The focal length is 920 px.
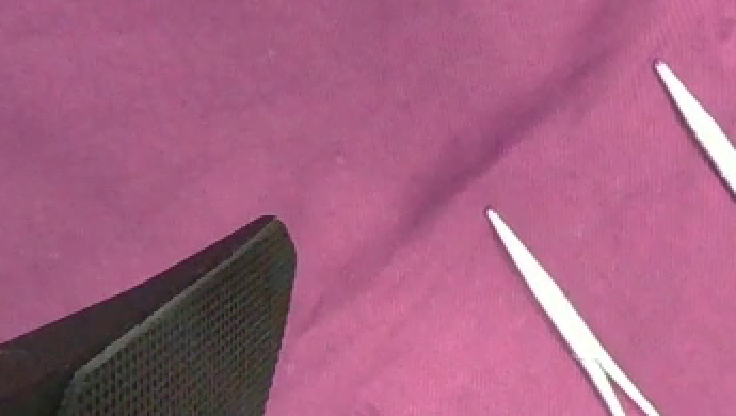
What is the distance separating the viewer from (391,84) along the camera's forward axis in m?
0.25

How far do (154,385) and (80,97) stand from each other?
0.489ft

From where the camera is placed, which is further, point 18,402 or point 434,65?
point 434,65

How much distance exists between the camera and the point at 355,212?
25.8 cm

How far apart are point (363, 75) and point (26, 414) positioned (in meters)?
0.18

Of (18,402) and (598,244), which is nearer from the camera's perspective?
(18,402)

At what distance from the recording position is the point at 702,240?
0.28 meters

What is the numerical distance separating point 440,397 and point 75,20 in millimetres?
140

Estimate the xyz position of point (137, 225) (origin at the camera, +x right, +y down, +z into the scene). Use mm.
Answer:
(-56, 4, 250)

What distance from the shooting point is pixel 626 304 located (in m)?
0.28

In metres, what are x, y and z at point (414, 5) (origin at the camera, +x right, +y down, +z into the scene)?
(0.013, -0.055, 0.250)

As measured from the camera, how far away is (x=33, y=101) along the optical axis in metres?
0.24

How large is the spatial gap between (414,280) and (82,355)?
0.17 m

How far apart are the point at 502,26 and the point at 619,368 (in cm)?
11.2

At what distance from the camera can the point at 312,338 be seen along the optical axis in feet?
0.86

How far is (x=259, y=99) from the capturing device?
248 mm

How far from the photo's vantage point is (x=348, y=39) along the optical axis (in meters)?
0.25

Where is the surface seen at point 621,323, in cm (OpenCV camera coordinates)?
(7.8, 3.6, 27.9)

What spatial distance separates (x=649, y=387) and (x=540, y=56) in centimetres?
11.1

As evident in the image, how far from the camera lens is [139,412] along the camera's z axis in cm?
10.4

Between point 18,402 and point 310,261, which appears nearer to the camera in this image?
point 18,402
